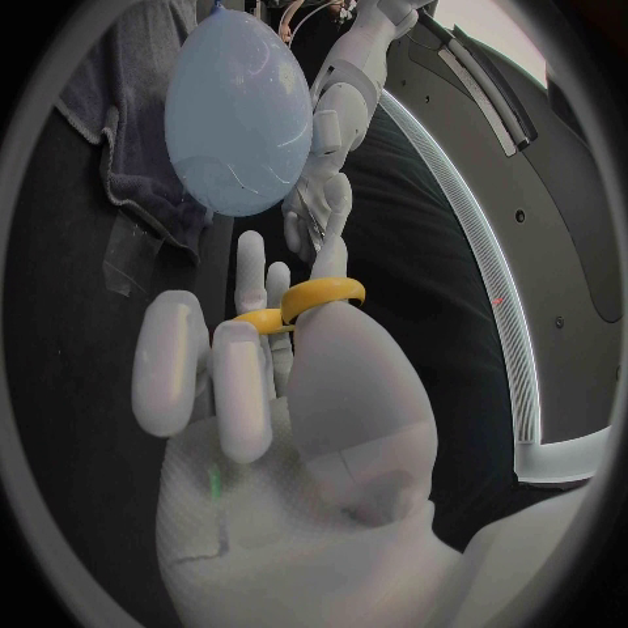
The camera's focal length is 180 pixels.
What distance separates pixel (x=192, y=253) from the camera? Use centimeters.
21.0 centimeters
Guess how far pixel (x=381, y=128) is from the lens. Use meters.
1.332 meters
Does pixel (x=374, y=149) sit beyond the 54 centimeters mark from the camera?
yes
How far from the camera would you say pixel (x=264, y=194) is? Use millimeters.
179 millimeters
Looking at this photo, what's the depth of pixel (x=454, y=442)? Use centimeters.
64.5 centimeters
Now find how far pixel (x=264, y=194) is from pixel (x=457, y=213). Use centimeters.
162.7 centimeters
